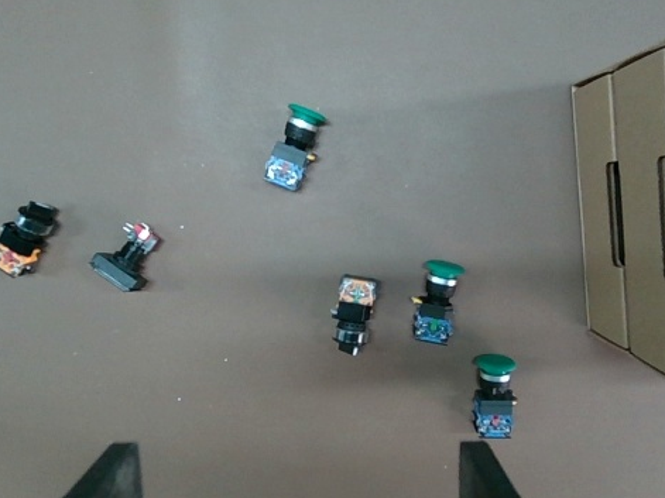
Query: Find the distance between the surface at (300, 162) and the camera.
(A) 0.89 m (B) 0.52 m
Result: (B) 0.52 m
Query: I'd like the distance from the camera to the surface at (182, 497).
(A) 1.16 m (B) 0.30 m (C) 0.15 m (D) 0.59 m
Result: (D) 0.59 m
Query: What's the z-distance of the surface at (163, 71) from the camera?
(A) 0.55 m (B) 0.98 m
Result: (A) 0.55 m
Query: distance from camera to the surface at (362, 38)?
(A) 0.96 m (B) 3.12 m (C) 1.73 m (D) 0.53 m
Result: (D) 0.53 m
